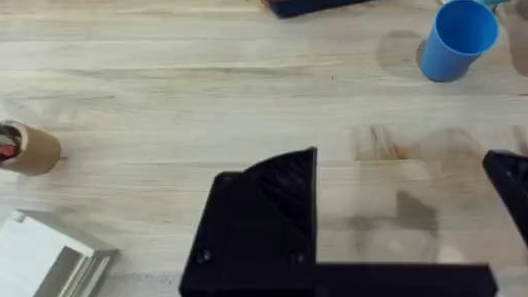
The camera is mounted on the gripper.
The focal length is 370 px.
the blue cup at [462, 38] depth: 0.500 metres
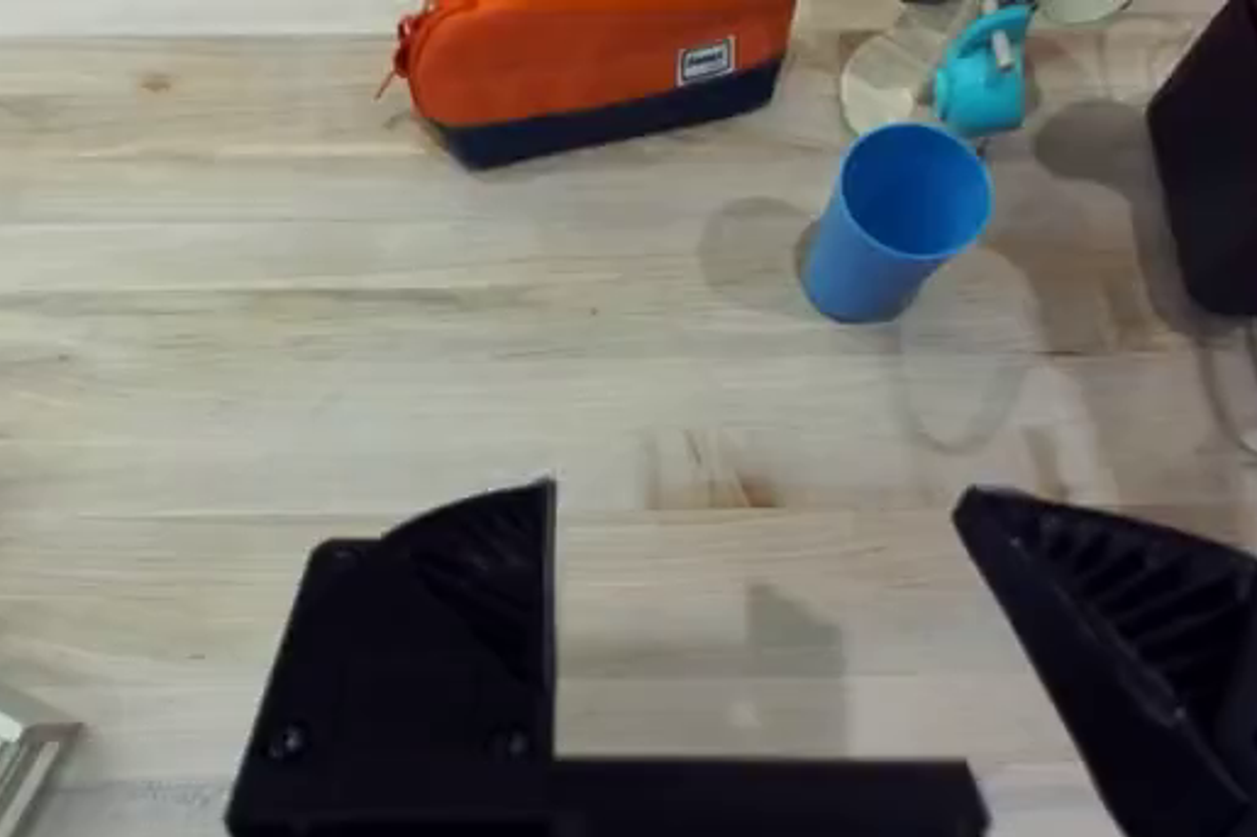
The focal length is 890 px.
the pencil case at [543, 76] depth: 0.505 metres
